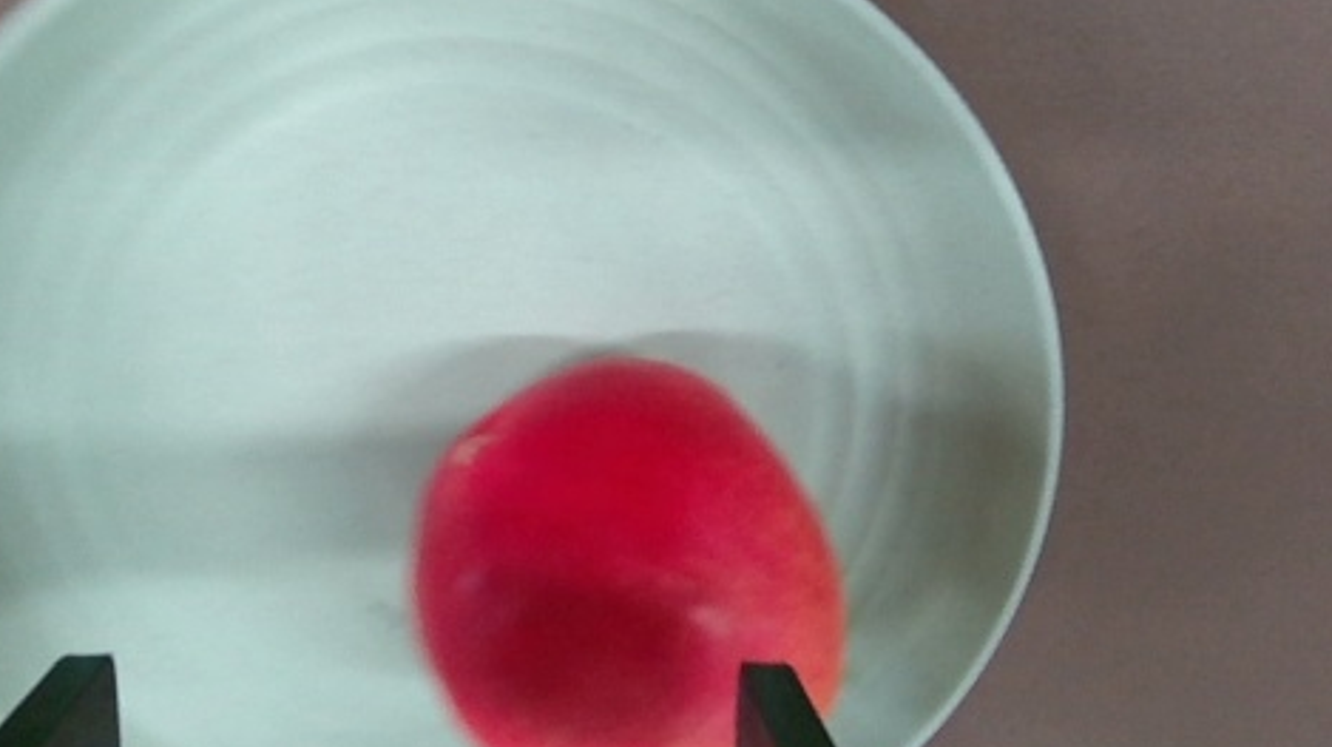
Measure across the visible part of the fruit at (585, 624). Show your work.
Physical size ≈ 7.0 cm
Edge pixels: (456, 711), (796, 485)
Size in the image = √((796 − 456)² + (711 − 485)²) = 408 px
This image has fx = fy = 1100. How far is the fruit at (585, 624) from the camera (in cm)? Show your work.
Distance from the camera = focal length × physical size / size in the image = 1100 × 7.0 / 408 = 18.9 cm
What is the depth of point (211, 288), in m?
0.215
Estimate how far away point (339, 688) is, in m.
0.246
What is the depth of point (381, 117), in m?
0.204
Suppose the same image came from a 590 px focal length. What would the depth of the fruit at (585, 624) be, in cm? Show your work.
Distance from the camera = focal length × physical size / size in the image = 590 × 7.0 / 408 = 10.1 cm
